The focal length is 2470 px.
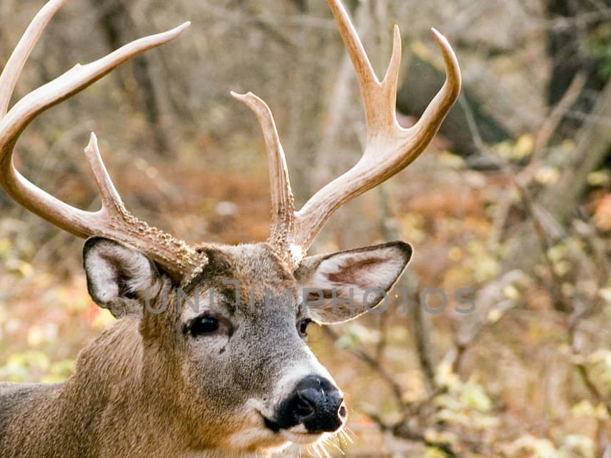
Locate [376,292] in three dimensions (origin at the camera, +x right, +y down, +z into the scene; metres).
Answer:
(0.30, 0.27, 10.39)

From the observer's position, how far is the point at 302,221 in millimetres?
10051

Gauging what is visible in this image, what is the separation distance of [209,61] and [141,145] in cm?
610

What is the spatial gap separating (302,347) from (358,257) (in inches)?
47.7

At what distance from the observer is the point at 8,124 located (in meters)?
8.76

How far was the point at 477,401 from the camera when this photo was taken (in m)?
14.7

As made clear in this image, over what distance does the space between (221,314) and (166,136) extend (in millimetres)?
35450

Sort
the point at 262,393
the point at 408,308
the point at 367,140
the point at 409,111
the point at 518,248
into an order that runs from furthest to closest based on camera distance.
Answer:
the point at 409,111
the point at 518,248
the point at 408,308
the point at 367,140
the point at 262,393

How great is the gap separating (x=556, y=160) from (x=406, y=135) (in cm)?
1567

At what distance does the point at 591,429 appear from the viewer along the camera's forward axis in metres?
17.7

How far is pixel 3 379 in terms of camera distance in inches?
632

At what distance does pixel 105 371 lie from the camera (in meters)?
9.16

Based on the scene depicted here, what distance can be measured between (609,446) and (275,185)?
6.09 meters

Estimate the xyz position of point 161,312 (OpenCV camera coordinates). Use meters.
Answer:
(-0.53, 0.31, 9.16)

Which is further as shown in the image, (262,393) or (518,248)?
(518,248)

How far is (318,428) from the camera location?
8250 millimetres

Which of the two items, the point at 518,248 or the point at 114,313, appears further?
the point at 518,248

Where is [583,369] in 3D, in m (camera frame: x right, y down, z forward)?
(1.81, 0.91, 16.04)

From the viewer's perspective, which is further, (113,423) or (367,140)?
(367,140)

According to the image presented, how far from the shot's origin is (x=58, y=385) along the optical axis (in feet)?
31.0

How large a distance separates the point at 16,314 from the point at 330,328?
359 cm

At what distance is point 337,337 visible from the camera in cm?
1564

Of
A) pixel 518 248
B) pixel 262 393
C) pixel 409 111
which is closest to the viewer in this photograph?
pixel 262 393
